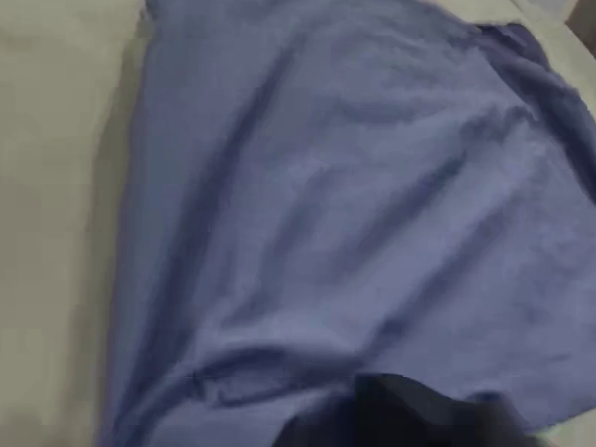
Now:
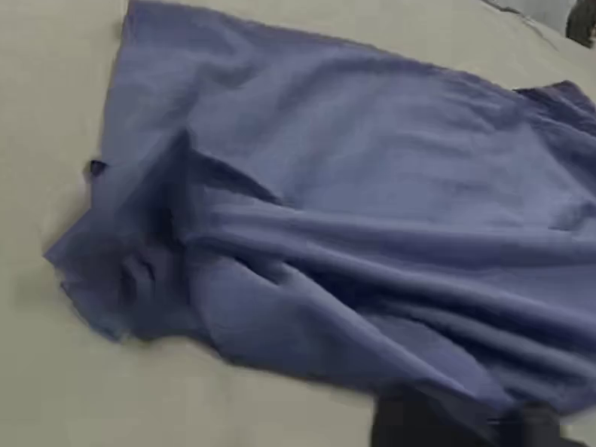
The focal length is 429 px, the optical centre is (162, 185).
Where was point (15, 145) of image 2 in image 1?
out of view
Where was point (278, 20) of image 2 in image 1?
out of view
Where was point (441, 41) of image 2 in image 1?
out of view
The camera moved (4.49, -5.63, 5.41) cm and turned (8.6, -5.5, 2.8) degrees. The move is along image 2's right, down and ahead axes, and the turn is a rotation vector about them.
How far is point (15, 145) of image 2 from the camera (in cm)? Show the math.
In image 1: out of view, so can't triangulate
Estimated depth ≈ 21.8 cm
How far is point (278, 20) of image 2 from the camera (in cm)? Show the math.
In image 1: out of view, so can't triangulate
Estimated depth ≈ 39.0 cm
